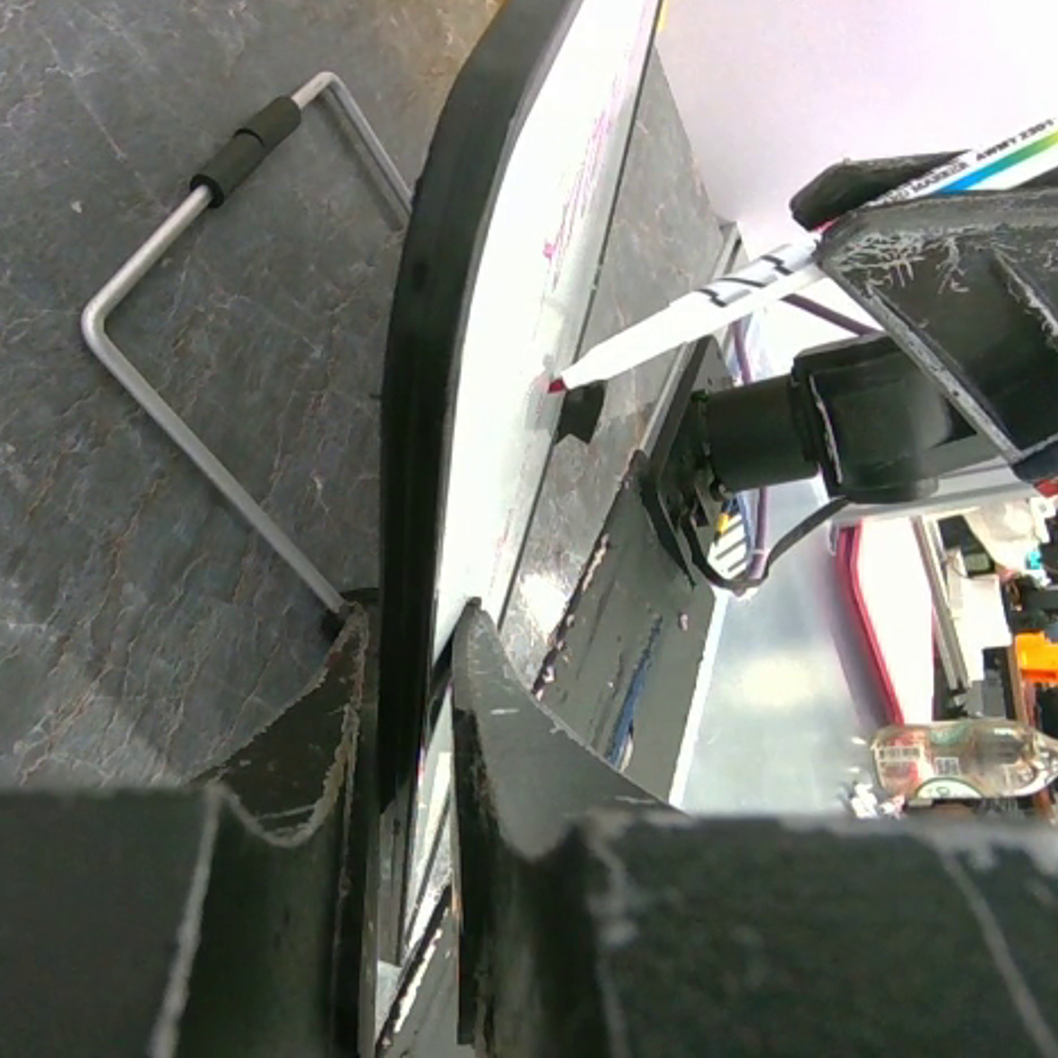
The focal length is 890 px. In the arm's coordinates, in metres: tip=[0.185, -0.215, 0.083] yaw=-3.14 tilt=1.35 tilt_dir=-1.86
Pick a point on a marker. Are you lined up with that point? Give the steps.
Marker: at (1052, 143)
Spot straight below the gripper: (131, 682)
Error right in the image ≈ 0.071 m
Error up in the image ≈ 0.095 m
Image right, in the arm's axes = (cos(yaw), sin(yaw)) = (cos(-3.14), sin(-3.14)) = (-1.000, -0.002)
Image up, in the arm's axes = (-sin(yaw), cos(yaw)) = (0.002, -1.000)
Move = error right * image right + error up * image up = 0.071 * (-1.000, -0.002) + 0.095 * (0.002, -1.000) = (-0.071, -0.095) m
Target = tip + move = (0.185, -0.215) + (-0.071, -0.095) = (0.114, -0.310) m
Distance to move = sqrt((-0.071)^2 + (-0.095)^2) = 0.119 m
Lined up (within 0.02 m)? 0.119 >= 0.02, so no
